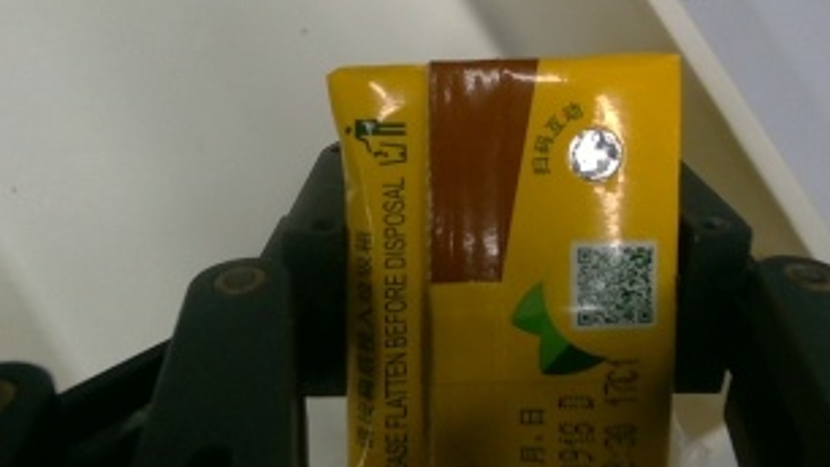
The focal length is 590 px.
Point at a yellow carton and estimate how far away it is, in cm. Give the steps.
Location: (511, 327)
Opposite edges: (353, 282), (673, 269)
Size in pixels = sqrt((673 - 353)^2 + (282 - 269)^2) = 320 px
Real size: about 4.1 cm
Distance = focal length * real size / size in pixels = 590 * 4.1 / 320 = 7.6 cm
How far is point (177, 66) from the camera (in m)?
0.188
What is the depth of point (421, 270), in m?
0.075
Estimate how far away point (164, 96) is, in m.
0.188
